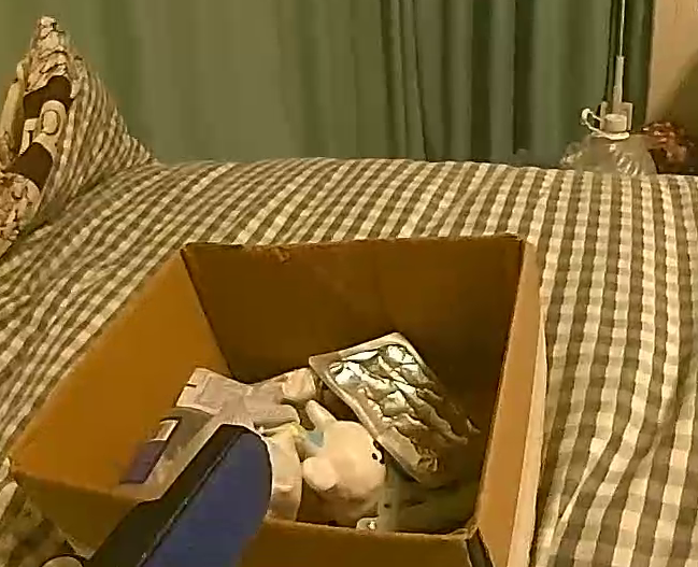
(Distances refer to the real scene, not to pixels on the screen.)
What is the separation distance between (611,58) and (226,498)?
2231 millimetres

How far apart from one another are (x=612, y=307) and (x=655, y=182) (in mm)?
215

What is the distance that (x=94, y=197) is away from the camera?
0.75m

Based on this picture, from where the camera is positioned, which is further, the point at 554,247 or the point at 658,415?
the point at 554,247

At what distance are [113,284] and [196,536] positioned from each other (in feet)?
1.64

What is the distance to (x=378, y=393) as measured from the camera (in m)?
0.34

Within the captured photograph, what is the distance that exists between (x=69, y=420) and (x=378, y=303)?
18.5 centimetres

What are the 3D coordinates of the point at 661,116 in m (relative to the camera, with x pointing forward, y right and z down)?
(1.976, 1.021, -0.559)

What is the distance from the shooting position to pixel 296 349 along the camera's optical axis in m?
0.42

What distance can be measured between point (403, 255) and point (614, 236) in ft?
0.75

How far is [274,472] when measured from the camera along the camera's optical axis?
26.0 centimetres

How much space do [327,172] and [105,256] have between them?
24.9cm

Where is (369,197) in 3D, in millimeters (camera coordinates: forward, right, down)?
(624, 18, -80)

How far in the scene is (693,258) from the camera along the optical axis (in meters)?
0.46

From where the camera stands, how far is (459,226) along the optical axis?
55.3 cm

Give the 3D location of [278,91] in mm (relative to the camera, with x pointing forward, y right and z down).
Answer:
(1664, -199, -481)

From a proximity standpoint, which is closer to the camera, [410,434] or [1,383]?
[410,434]

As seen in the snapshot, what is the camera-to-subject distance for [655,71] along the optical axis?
76.02 inches

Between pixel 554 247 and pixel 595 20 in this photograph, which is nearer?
pixel 554 247

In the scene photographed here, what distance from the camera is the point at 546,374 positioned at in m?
0.38

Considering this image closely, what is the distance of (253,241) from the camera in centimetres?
59.4

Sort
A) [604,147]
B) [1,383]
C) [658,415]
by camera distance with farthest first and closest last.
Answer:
[604,147] > [1,383] > [658,415]

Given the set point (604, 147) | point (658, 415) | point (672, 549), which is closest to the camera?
point (672, 549)
